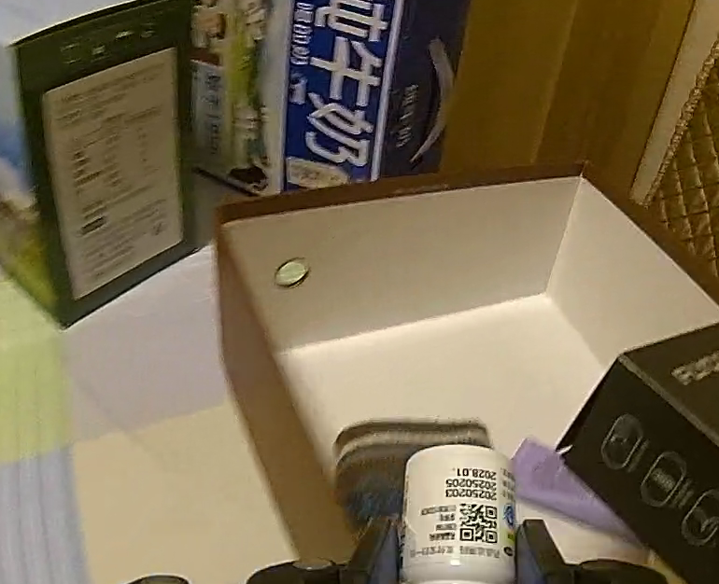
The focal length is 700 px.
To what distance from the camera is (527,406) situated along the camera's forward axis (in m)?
0.42

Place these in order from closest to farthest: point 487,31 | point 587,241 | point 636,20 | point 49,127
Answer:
point 49,127, point 587,241, point 487,31, point 636,20

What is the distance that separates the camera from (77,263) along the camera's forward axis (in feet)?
1.41

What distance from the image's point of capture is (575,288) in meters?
0.47

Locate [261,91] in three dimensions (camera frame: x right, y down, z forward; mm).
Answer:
(-77, -153, 515)

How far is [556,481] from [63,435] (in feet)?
0.94

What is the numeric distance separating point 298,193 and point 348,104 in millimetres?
130

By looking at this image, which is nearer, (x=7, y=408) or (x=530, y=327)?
(x=7, y=408)

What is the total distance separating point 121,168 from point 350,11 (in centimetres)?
17.7

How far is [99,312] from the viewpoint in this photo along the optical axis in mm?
462

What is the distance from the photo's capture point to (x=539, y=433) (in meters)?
0.41

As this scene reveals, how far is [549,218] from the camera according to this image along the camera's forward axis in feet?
1.50

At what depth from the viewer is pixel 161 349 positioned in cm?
44.1

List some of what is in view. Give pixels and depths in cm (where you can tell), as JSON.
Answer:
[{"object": "green-and-white box", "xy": [48, 138], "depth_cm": 36.7}, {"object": "small white bottle", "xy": [458, 545], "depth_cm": 13.7}, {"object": "purple packet", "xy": [561, 481]}, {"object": "blue milk carton box", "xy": [329, 62], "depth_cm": 46.5}, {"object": "open white-lined box", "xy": [422, 295], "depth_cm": 45.7}]

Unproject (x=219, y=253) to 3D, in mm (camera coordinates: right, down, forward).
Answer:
(-71, -20, 348)

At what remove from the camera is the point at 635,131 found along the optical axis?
2.839 feet

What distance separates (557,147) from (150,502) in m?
0.65

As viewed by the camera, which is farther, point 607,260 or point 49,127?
point 607,260
